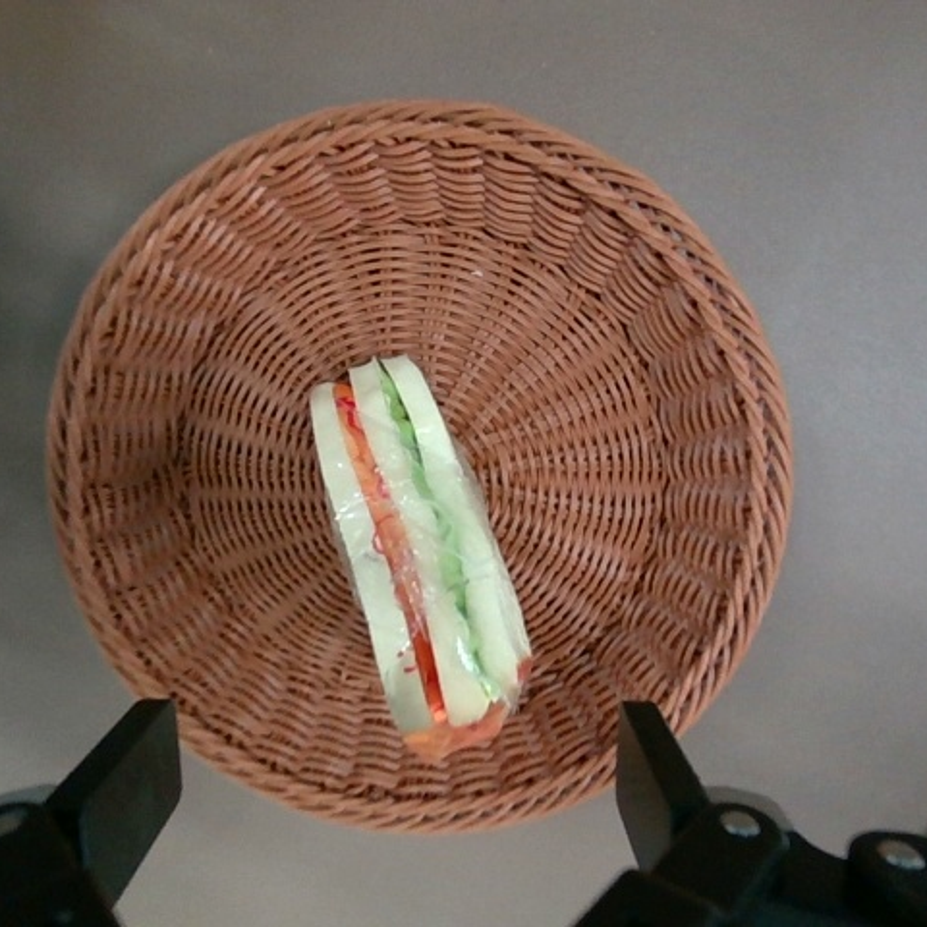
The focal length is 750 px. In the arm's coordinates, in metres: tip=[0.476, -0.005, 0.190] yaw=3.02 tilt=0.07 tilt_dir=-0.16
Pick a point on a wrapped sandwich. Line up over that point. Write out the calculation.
Wrapped sandwich: pixel (416, 551)
Where the gripper would land: (439, 589)
Offset right in the picture ≈ -0.009 m
Offset up in the picture ≈ 0.010 m
Picture right, in the arm's axes = (cos(yaw), sin(yaw)) = (cos(3.02), sin(3.02)) = (-0.993, 0.121)
Picture up, in the arm's axes = (-sin(yaw), cos(yaw)) = (-0.121, -0.993)
Move = offset right · picture right + offset up · picture up = -0.009 · (-0.993, 0.121) + 0.010 · (-0.121, -0.993) = (0.008, -0.011) m
Goal = tip + move = (0.476, -0.005) + (0.008, -0.011) = (0.484, -0.016) m
Length of the move = √(0.008² + (-0.011)²) = 0.014 m
Lined up before the move (within 0.02 m)? 0.014 < 0.02, so yes
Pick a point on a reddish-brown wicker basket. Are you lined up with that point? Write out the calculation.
Reddish-brown wicker basket: pixel (609, 290)
Where the gripper would land: (439, 589)
Offset right in the picture ≈ 0.063 m
Offset up in the picture ≈ 0.102 m
Picture right, in the arm's axes = (cos(yaw), sin(yaw)) = (cos(3.02), sin(3.02)) = (-0.993, 0.121)
Picture up, in the arm's axes = (-sin(yaw), cos(yaw)) = (-0.121, -0.993)
Move = offset right · picture right + offset up · picture up = 0.063 · (-0.993, 0.121) + 0.102 · (-0.121, -0.993) = (-0.075, -0.094) m
Goal = tip + move = (0.476, -0.005) + (-0.075, -0.094) = (0.401, -0.099) m
Length of the move = √((-0.075)² + (-0.094)²) = 0.120 m
Lined up (within 0.02 m)? 0.120 ≥ 0.02, so no
